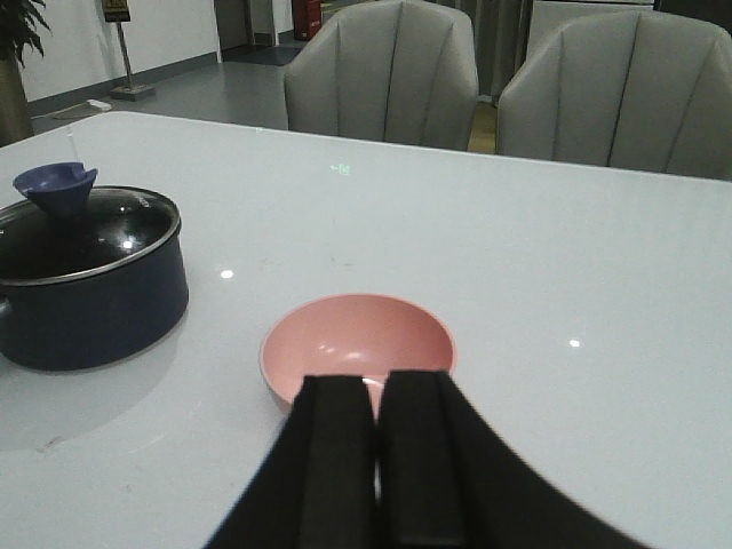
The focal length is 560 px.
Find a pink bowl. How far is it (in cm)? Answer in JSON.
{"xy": [367, 336], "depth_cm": 44.1}
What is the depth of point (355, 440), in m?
0.086
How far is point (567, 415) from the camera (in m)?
0.409
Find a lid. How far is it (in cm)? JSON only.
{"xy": [126, 222], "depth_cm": 47.4}
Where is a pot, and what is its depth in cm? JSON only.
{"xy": [95, 288], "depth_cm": 42.0}
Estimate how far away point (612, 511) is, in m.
0.342
